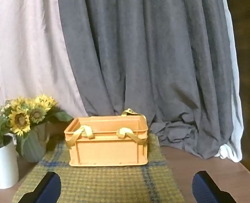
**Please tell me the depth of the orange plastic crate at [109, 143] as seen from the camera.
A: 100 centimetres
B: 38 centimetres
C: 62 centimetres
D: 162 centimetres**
C: 62 centimetres

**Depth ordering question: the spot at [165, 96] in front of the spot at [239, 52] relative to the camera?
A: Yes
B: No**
B: No

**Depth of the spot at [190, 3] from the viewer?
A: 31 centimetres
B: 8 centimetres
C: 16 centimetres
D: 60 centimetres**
D: 60 centimetres

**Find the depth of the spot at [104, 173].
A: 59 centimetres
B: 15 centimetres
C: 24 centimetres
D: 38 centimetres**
A: 59 centimetres

